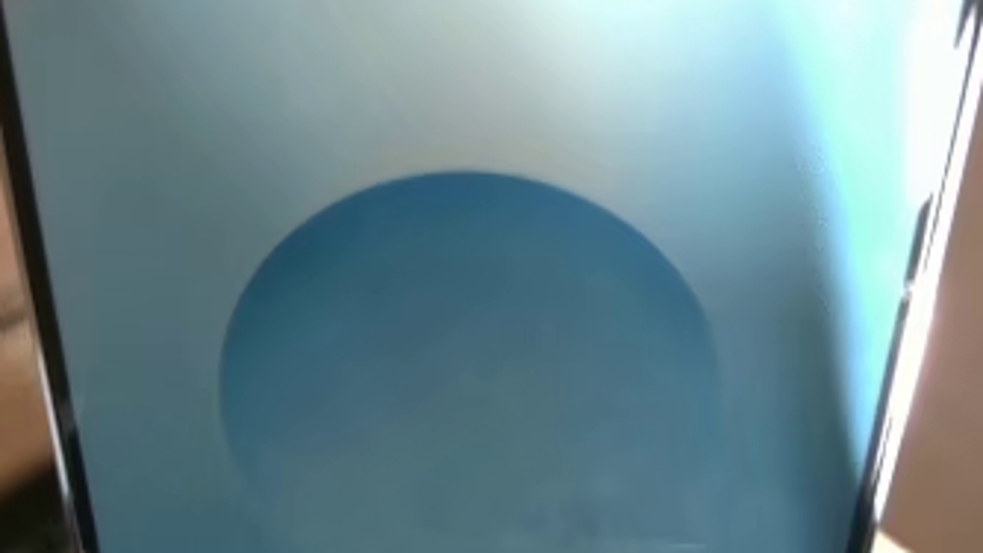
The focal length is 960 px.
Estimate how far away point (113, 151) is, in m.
0.070
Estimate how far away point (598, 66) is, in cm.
6.7
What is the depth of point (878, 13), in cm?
6.5
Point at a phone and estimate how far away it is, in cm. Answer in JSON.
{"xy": [487, 51], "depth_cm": 6.7}
